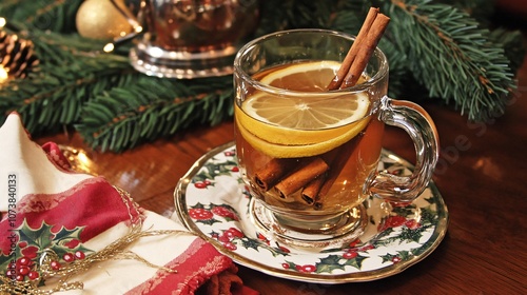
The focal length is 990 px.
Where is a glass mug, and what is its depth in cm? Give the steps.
Position in the image: (318, 137)
Edge pixels: (272, 34), (360, 232)
Size in pixels = sqrt((360 - 272)**2 + (232 - 34)**2) = 217 px
Actual size ~ 11.6 cm
Distance = focal length * actual size / size in pixels = 990 * 11.6 / 217 = 52.9 cm
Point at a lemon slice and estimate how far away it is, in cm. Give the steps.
Position in the image: (301, 113)
Edge pixels: (236, 123), (369, 103)
Size in pixels = sqrt((369 - 236)**2 + (123 - 103)**2) = 134 px
Actual size ~ 6.9 cm
Distance = focal length * actual size / size in pixels = 990 * 6.9 / 134 = 51.0 cm
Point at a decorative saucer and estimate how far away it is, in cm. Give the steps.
Position in the image: (328, 264)
Edge pixels: (176, 208), (437, 243)
Size in pixels = sqrt((437 - 176)**2 + (243 - 208)**2) = 263 px
Actual size ~ 14.4 cm
Distance = focal length * actual size / size in pixels = 990 * 14.4 / 263 = 54.2 cm
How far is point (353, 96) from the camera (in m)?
0.514
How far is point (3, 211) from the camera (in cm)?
51.7
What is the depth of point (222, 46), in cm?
69.9
